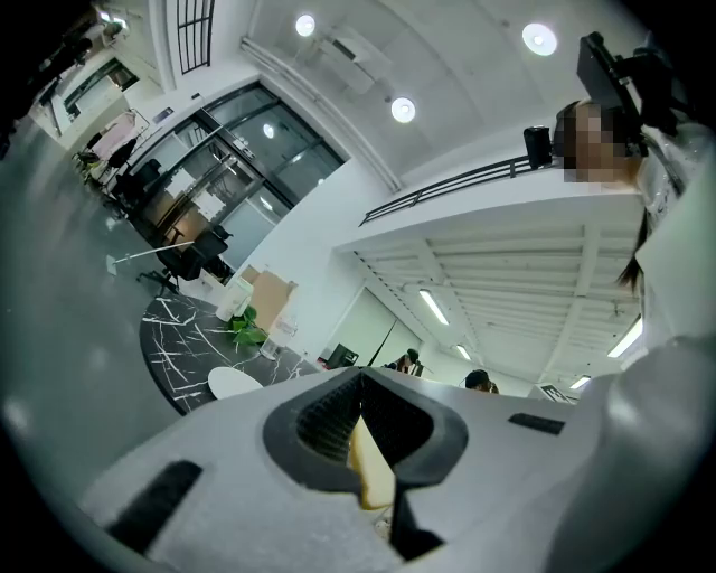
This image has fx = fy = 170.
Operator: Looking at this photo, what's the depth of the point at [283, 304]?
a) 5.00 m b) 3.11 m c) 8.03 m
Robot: b
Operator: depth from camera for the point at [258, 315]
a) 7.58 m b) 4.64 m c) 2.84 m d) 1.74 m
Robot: c
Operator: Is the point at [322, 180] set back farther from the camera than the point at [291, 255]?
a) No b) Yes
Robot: b
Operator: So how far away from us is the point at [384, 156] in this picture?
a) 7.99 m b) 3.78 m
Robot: b
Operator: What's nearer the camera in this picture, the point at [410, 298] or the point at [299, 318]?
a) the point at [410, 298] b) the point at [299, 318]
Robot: b
